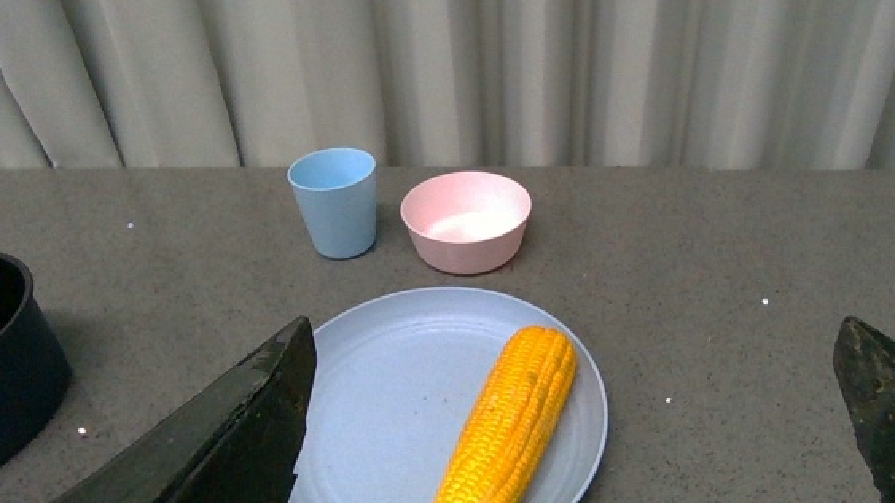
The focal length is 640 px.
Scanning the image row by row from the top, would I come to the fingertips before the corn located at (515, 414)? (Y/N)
Y.
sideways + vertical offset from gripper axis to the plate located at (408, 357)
Left by 3.3 inches; down by 10.7 inches.
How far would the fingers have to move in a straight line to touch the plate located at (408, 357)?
15.3 inches.
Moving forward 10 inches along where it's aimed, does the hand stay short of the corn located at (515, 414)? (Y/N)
N.
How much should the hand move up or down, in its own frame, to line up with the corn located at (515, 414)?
Down by 9.0 inches.
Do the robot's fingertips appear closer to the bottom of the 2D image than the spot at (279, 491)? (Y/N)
N.
